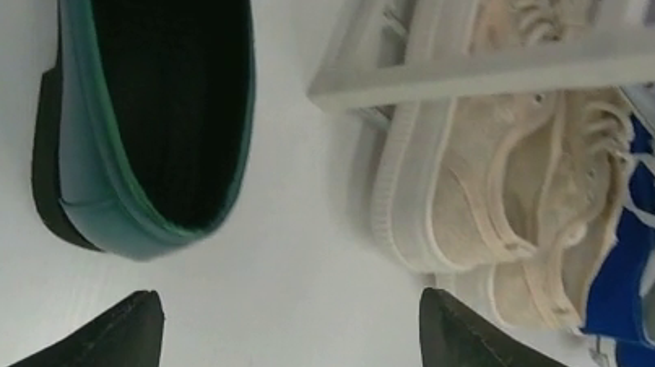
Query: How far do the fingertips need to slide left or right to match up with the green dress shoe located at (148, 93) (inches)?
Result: Close to 2.8 in to the left.
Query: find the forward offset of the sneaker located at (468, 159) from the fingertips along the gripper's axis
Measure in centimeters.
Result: 17.8 cm.
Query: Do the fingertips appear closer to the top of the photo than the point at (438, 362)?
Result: Yes.
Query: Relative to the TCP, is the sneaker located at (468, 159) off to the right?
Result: Yes.
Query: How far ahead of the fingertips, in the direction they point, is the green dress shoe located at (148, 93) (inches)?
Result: The green dress shoe located at (148, 93) is 6.8 in ahead.
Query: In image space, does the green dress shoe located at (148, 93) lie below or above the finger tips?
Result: In the frame, the green dress shoe located at (148, 93) is above the finger tips.
